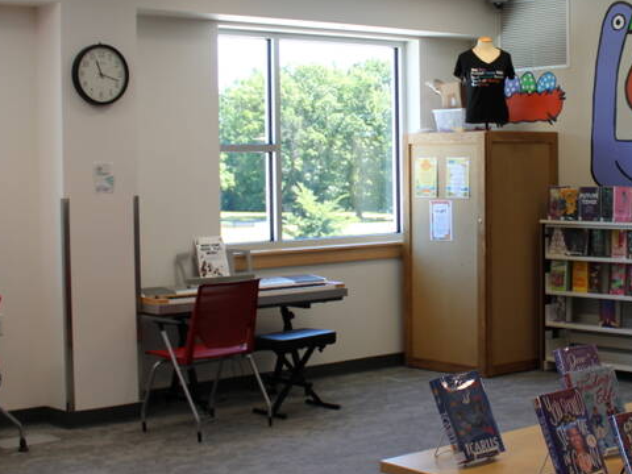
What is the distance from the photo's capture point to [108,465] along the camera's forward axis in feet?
21.3

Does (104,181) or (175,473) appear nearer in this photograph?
(175,473)

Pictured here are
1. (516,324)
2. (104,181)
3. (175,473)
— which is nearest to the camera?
(175,473)

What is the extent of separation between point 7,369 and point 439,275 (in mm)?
3093

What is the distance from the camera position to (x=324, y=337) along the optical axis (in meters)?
7.78

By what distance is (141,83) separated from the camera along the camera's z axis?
7949 millimetres

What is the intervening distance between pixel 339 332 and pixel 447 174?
1392 millimetres

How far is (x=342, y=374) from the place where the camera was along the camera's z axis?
8948mm

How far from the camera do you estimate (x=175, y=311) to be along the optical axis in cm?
754

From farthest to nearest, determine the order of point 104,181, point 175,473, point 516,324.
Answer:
point 516,324, point 104,181, point 175,473

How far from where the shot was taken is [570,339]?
8.88 m

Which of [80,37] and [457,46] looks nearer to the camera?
[80,37]

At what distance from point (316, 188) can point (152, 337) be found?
1737 mm

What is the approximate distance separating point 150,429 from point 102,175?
4.99 ft

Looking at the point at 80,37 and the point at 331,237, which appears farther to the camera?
the point at 331,237

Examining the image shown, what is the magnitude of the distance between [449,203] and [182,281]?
6.59ft

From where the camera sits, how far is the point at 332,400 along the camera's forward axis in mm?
7971

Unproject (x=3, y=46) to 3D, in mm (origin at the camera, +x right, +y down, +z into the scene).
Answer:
(-1795, -1102, 7409)

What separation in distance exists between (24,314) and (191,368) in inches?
44.6

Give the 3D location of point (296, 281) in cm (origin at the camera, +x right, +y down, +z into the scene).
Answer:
(-12, 29, 823)

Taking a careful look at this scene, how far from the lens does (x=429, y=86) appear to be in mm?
9344

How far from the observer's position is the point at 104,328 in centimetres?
752

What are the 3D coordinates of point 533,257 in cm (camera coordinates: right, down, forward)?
(159, 15, 887)
